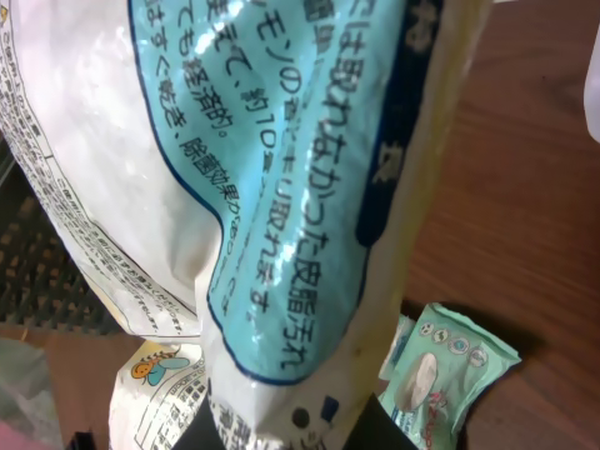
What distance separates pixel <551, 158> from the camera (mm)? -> Approximately 336 millimetres.
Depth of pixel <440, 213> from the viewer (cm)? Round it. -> Approximately 38 centimetres.
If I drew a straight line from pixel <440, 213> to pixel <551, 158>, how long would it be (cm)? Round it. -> Approximately 10 centimetres.
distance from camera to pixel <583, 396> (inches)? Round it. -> Approximately 10 inches.
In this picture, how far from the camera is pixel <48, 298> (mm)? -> Approximately 493 millimetres.
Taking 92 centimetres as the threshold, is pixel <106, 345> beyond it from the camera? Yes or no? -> No.
